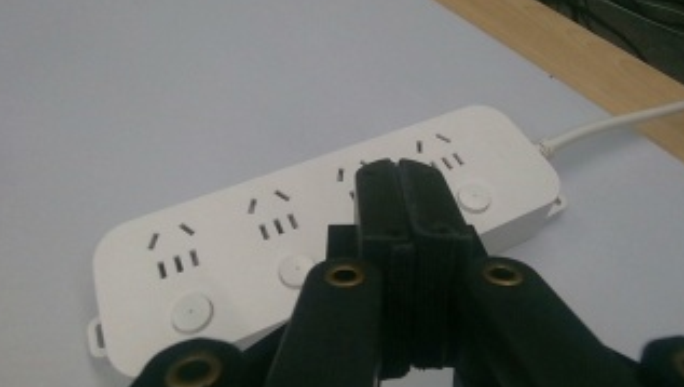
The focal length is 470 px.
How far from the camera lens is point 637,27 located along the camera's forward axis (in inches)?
58.42

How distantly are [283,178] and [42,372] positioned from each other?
12.4cm

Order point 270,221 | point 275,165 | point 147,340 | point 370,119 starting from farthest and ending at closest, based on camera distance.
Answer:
1. point 370,119
2. point 275,165
3. point 270,221
4. point 147,340

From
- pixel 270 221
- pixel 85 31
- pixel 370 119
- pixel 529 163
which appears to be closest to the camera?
pixel 270 221

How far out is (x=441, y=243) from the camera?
0.250 ft

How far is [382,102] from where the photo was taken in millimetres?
283

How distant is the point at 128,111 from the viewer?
10.73 inches

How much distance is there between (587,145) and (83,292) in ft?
0.895

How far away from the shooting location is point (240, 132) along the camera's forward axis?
266 millimetres

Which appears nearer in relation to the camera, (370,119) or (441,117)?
(441,117)

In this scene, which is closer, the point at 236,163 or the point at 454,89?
the point at 236,163

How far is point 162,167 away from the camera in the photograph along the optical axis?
250 mm

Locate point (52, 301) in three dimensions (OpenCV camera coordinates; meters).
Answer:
(-0.127, 0.047, 0.207)

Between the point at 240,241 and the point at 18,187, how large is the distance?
13.7 cm

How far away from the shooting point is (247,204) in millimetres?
201

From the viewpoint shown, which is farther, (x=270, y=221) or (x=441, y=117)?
(x=441, y=117)

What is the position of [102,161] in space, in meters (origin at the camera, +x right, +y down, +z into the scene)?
(-0.129, -0.018, 0.251)

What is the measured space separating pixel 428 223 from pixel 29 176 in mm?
244

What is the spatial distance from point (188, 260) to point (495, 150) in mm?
146

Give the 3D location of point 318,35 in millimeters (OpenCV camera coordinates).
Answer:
(-16, -109, 319)

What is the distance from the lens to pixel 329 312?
6.5 centimetres

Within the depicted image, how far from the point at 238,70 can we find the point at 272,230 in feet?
0.472

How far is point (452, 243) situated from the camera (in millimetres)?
76
